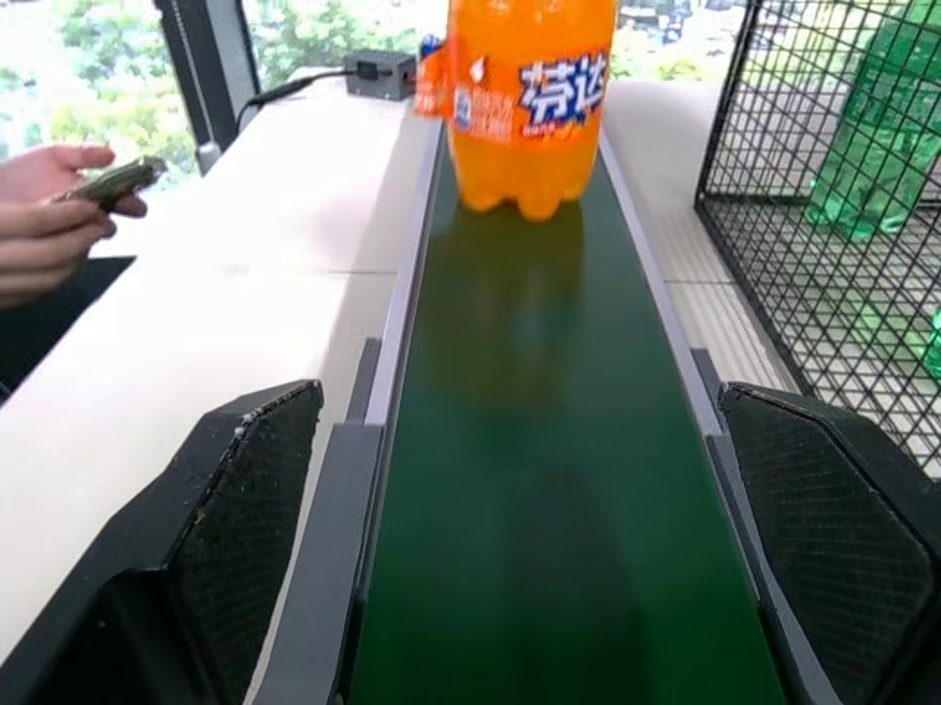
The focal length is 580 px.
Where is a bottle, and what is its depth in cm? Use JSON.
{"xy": [527, 62], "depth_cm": 20.9}
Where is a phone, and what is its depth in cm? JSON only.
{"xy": [119, 182], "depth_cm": 37.6}
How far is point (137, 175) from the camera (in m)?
0.380
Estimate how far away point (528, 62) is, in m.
0.209
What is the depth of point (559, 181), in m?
0.242
